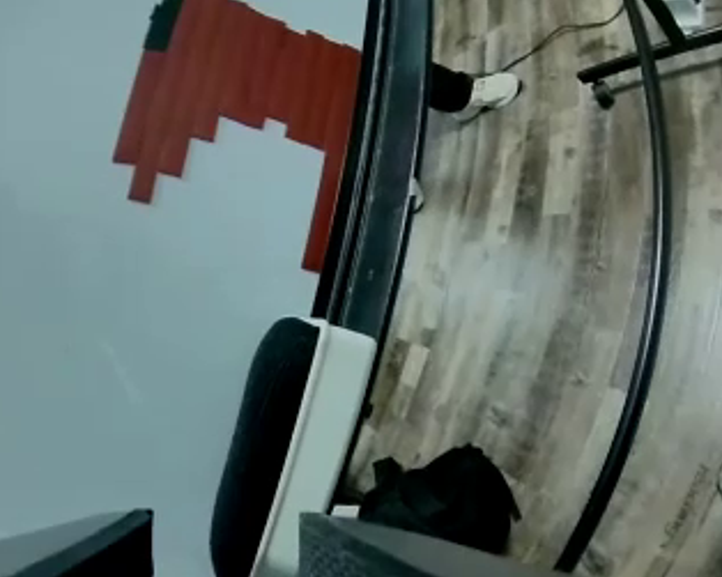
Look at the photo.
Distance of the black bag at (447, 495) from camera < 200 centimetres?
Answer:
Yes
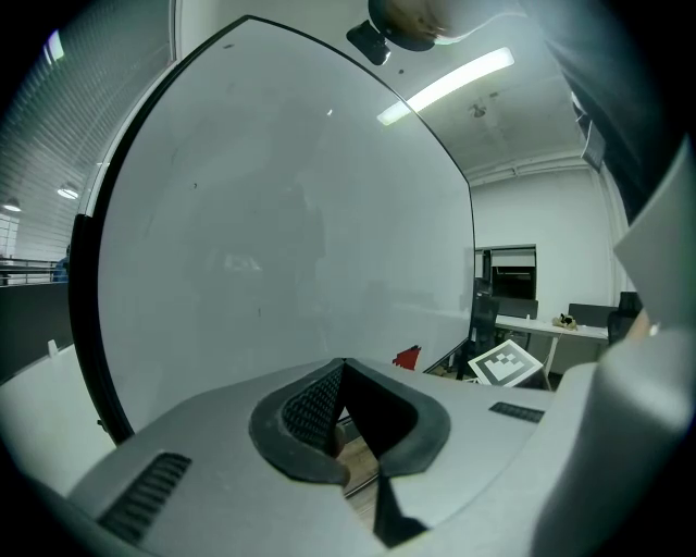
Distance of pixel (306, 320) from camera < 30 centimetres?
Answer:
Yes
